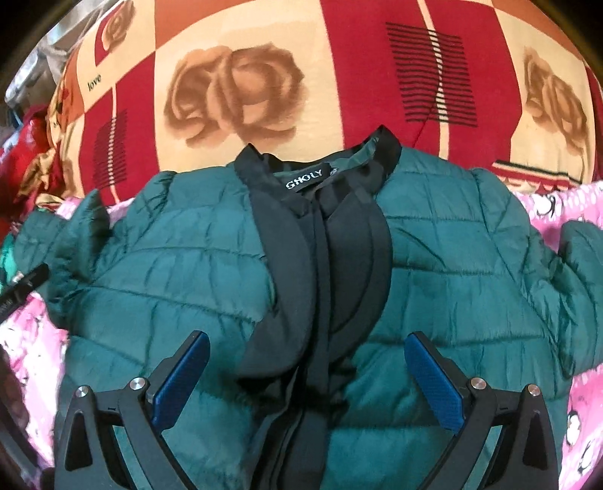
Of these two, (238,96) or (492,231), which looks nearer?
(492,231)

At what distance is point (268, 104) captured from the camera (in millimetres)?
222

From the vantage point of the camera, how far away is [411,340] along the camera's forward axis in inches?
3.91

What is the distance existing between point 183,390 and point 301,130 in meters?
0.262

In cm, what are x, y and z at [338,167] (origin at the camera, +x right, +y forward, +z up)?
(3.3, 21.1, 9.6)

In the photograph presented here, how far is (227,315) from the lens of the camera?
0.140m

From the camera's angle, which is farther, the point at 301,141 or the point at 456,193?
the point at 301,141

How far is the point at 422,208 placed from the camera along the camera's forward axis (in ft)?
0.576

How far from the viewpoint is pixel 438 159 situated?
0.629ft

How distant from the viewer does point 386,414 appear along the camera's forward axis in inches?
3.91

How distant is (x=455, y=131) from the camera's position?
0.197 metres

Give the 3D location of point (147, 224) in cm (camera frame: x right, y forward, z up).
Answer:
(-16.6, 20.4, 4.5)

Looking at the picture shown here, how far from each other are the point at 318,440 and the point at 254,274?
111mm

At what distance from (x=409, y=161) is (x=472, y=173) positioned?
73mm

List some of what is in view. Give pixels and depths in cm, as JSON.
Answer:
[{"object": "bed", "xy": [339, 94], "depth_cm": 20.6}, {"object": "jacket", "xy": [170, 271], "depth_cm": 16.1}]

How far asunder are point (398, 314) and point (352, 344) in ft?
0.117

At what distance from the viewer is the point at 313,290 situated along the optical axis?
13.7cm

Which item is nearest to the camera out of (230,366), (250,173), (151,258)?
(230,366)
